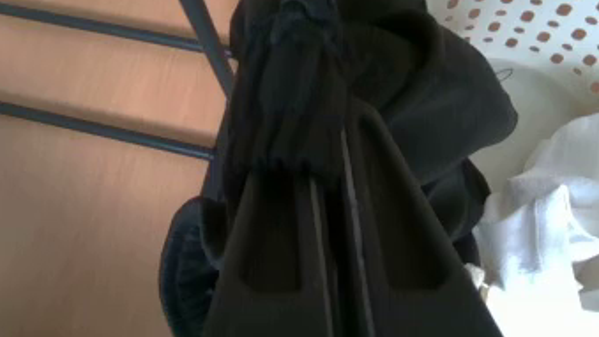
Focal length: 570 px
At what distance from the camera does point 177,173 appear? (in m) 0.849 meters
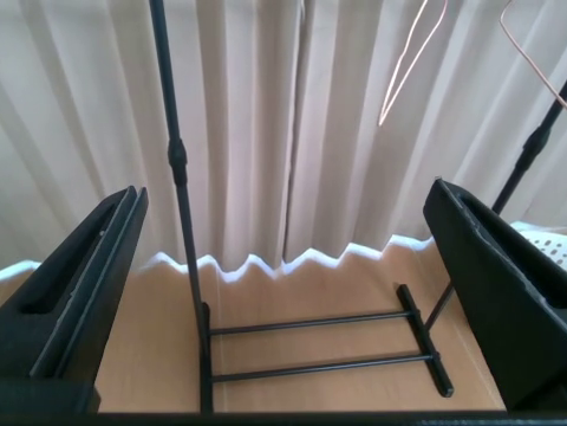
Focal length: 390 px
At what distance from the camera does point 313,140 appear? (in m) 1.198 meters
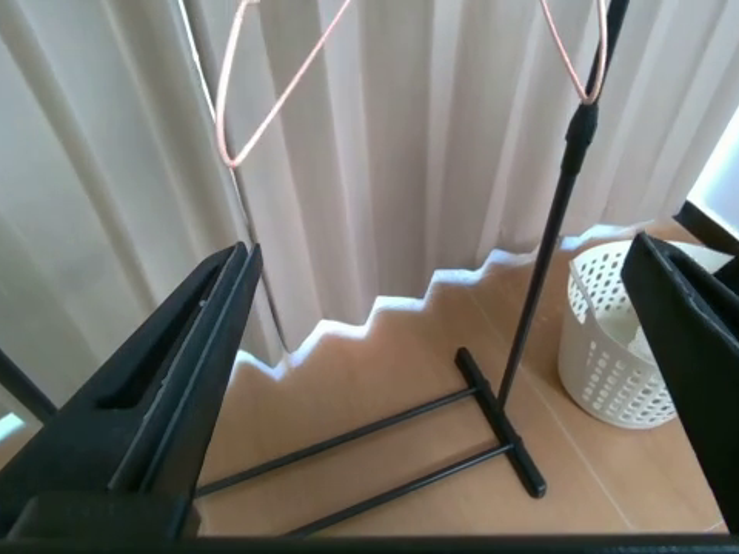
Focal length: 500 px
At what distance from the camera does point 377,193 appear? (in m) 1.165 meters
